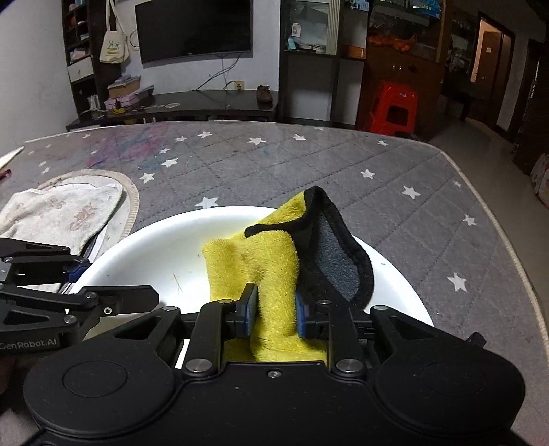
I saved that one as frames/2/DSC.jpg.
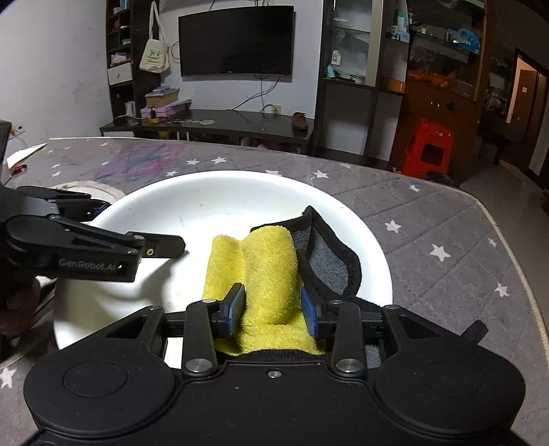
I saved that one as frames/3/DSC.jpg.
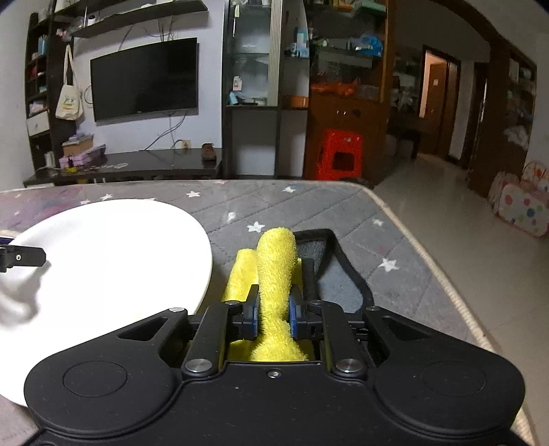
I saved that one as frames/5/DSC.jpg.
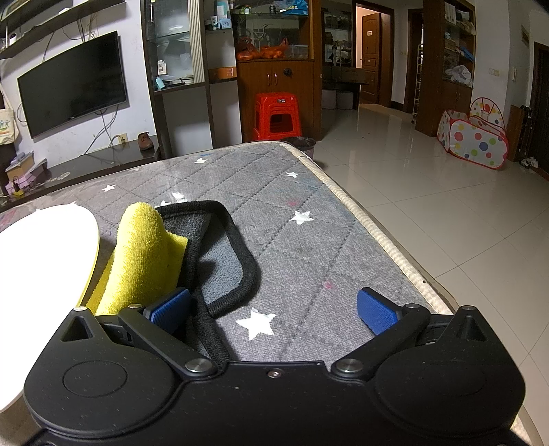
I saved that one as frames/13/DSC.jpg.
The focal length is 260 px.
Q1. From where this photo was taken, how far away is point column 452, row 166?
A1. Roughly 212.5 cm.

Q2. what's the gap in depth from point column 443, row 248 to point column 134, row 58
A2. Roughly 30.5 cm.

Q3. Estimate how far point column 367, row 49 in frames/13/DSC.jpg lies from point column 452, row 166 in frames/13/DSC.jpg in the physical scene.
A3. Roughly 335.8 cm.

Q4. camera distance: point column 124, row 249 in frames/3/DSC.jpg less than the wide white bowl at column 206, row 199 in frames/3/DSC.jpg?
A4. Yep.

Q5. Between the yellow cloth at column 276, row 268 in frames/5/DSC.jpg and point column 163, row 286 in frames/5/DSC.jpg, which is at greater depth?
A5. Point column 163, row 286 in frames/5/DSC.jpg.

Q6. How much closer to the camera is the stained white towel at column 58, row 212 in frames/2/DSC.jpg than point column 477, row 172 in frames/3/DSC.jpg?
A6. 209.5 cm.

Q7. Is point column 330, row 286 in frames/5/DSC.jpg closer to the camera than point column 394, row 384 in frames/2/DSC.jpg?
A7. Nope.

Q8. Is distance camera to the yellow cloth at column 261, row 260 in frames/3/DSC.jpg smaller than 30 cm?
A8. Yep.

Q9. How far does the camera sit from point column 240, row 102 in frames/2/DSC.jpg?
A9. Roughly 178.1 cm.

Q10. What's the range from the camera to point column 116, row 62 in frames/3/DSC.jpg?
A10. Roughly 179.7 cm.

